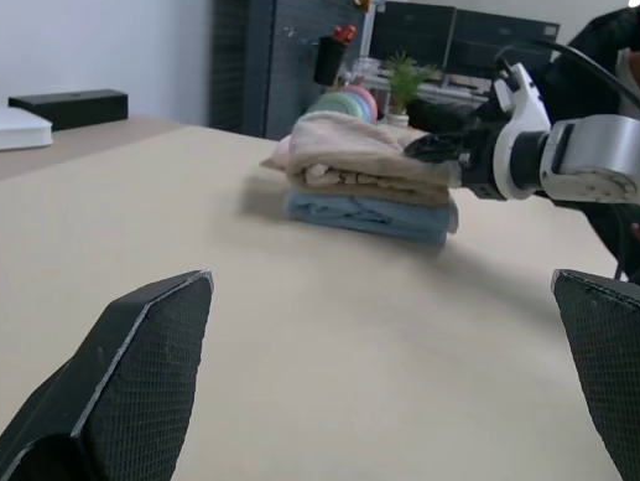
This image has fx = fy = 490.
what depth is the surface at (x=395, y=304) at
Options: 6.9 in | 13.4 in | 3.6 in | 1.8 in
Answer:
13.4 in
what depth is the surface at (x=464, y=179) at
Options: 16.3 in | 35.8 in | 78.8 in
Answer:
16.3 in
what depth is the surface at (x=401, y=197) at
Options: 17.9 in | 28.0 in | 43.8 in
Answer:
17.9 in
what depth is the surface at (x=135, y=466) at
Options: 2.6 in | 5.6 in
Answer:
2.6 in
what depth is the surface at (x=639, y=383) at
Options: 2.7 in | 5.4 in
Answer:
2.7 in
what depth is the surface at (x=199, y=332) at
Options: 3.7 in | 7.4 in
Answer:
3.7 in
